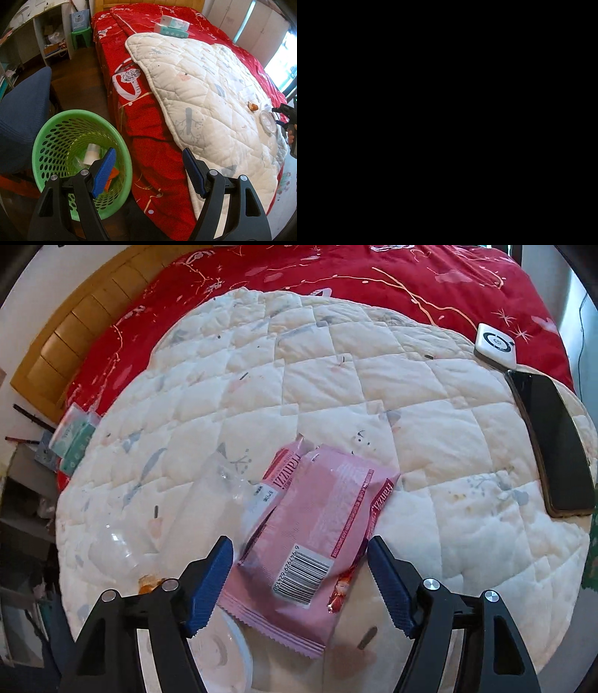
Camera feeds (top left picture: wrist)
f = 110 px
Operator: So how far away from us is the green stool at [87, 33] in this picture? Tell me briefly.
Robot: I'd estimate 99 cm.
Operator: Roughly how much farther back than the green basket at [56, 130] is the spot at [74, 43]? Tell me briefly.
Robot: Something like 76 cm.
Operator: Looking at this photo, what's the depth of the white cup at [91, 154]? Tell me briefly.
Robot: About 38 cm from the camera.
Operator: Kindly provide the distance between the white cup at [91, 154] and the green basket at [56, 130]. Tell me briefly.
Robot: Looks like 18 cm.
